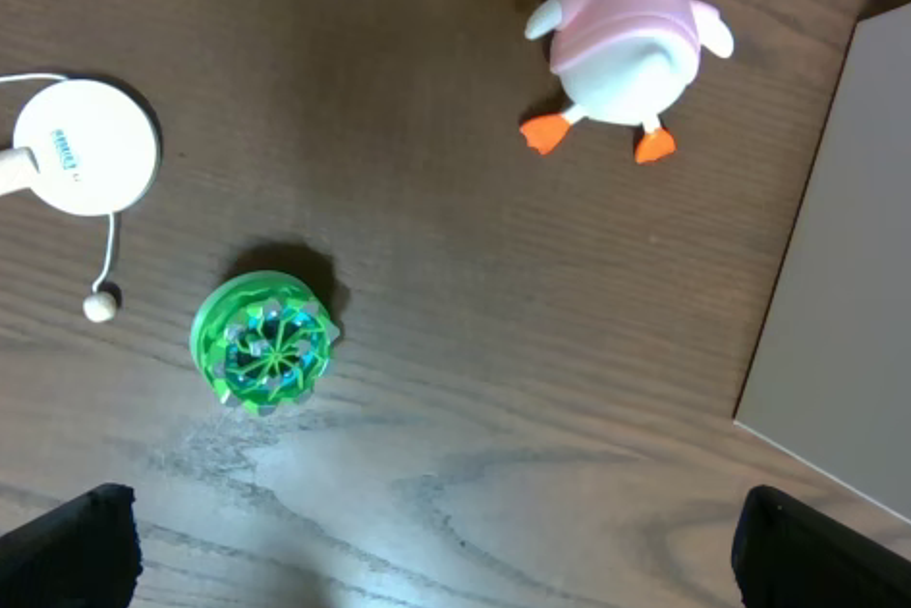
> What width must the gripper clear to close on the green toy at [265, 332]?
It's about 0.048 meters across.
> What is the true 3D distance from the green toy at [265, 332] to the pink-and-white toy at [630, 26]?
That's roughly 0.168 meters.
